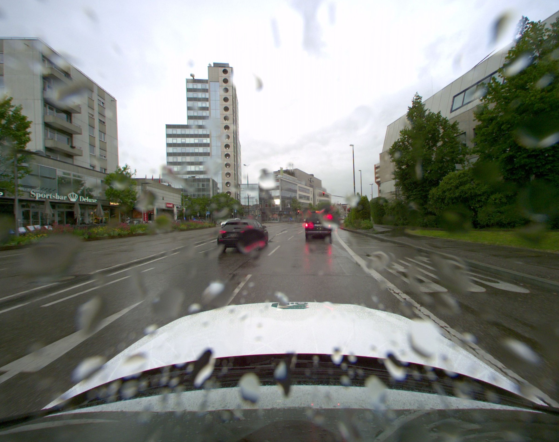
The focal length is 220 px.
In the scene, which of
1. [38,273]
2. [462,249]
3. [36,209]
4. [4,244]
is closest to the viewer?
[38,273]

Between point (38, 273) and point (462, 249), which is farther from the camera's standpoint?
point (462, 249)

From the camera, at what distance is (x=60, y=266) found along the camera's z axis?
24.5 ft

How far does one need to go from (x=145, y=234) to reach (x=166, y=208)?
25.8 m

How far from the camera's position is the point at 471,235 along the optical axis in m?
11.9

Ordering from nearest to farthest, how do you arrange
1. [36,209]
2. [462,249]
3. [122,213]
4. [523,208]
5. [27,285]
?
1. [27,285]
2. [462,249]
3. [523,208]
4. [36,209]
5. [122,213]

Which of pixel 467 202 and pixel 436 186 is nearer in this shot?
pixel 467 202

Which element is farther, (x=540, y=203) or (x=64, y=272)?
(x=540, y=203)

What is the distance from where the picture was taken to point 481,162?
1561cm

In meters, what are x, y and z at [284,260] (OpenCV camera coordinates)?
(0.17, 1.36, 7.85)

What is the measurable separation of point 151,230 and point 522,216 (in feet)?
92.2

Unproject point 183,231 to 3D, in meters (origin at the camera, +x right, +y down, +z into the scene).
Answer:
(-10.47, 1.13, 25.01)

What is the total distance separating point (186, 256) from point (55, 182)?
26.4 metres

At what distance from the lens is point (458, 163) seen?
18.1m

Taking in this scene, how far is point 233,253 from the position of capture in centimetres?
937

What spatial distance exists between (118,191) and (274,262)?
2998cm

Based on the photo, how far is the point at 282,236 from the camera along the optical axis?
54.4 feet

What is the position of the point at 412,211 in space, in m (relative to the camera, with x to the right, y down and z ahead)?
(17.18, -1.27, 28.33)

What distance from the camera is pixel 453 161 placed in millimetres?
18107

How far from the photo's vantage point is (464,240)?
11199 millimetres

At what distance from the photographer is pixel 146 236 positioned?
19706mm

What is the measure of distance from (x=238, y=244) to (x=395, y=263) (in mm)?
5955

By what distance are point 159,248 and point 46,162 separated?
2301 cm
